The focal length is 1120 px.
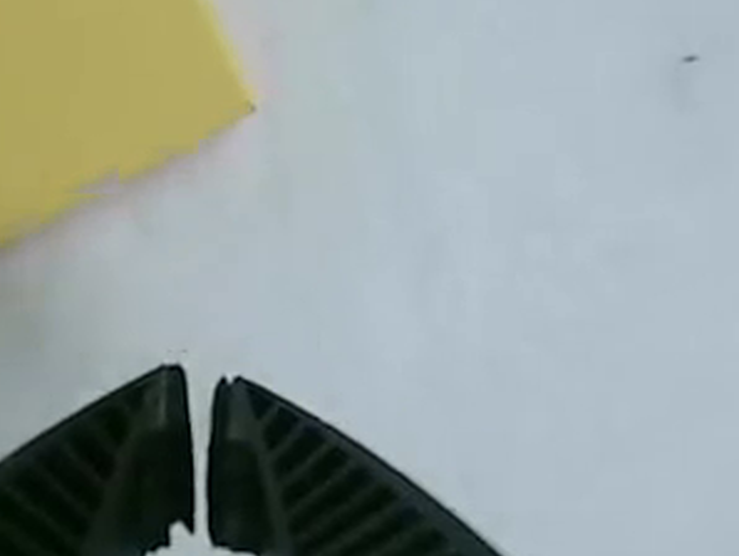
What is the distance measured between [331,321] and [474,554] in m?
0.074

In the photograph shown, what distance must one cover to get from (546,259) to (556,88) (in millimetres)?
26

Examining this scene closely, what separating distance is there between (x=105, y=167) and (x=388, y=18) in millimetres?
48

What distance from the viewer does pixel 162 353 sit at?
16.3 cm

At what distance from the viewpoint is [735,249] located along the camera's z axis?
188 millimetres

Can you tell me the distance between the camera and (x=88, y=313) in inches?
6.30

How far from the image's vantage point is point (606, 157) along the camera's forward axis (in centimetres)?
18.0

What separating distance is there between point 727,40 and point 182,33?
8.7 cm

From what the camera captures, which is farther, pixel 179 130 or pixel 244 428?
pixel 179 130

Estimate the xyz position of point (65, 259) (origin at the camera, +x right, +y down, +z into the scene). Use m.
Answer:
(-0.044, -0.003, 0.159)

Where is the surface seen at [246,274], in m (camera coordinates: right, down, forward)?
(-0.018, 0.000, 0.166)

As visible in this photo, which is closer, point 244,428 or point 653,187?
point 244,428

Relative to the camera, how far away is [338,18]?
0.167 metres

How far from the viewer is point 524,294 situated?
179 mm

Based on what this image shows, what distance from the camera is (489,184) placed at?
0.176 metres

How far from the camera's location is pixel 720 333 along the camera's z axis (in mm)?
189

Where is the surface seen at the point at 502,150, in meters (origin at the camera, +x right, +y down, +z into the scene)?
(0.020, -0.020, 0.176)

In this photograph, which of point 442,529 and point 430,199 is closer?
point 442,529

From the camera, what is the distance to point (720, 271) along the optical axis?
188 millimetres

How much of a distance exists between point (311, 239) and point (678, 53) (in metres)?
0.065

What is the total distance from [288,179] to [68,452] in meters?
0.068
